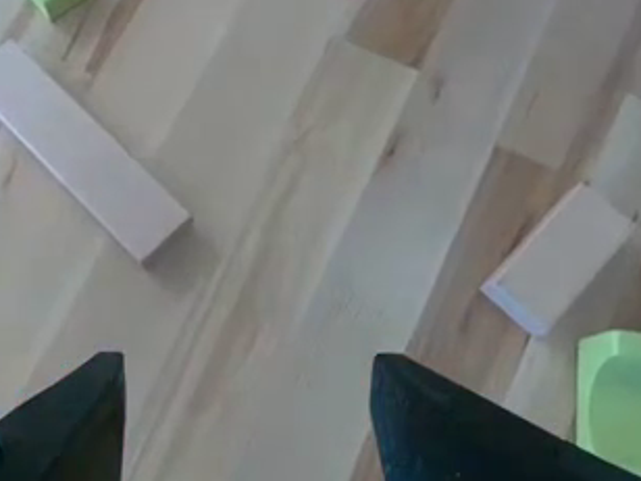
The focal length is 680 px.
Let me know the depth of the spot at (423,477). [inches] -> Roughly 3.6in.
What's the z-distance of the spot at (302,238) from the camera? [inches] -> 11.9in.
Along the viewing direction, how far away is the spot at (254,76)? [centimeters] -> About 32.2cm.
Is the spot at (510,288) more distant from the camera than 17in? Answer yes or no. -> No.
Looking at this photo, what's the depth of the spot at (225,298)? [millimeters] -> Roughly 290mm.
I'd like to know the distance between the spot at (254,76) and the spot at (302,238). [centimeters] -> My estimate is 8.3cm.
